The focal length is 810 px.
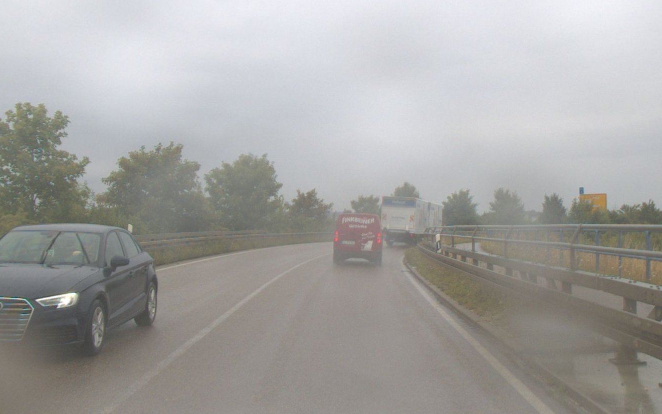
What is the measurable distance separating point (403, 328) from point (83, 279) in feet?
16.9

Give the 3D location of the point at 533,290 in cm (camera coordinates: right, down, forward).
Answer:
(289, 114, 1149)

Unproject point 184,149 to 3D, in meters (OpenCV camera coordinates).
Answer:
(-7.75, -2.89, 42.99)

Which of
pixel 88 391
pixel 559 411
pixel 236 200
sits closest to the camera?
pixel 559 411

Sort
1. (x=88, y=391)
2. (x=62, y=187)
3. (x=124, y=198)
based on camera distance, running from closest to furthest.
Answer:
(x=88, y=391), (x=62, y=187), (x=124, y=198)

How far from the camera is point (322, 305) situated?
15.9 metres

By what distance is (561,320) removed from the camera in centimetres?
1070

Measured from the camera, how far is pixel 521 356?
31.5 feet

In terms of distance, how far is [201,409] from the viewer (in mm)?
6760

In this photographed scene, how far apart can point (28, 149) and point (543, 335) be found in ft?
72.5

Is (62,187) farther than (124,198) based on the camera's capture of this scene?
No

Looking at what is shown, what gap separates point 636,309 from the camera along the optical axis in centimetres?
838

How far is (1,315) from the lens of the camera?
361 inches

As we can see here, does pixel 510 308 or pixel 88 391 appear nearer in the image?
pixel 88 391

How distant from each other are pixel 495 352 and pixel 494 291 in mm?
5507

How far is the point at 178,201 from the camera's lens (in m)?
42.9

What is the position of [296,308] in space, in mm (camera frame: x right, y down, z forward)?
(-653, 1818, 15148)

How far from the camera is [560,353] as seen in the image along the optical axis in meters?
9.24

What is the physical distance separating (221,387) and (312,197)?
224ft

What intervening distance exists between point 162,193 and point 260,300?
2610cm

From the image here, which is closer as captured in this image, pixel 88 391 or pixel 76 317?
pixel 88 391

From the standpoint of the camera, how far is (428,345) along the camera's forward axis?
1058 centimetres

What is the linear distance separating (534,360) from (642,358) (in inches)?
44.3
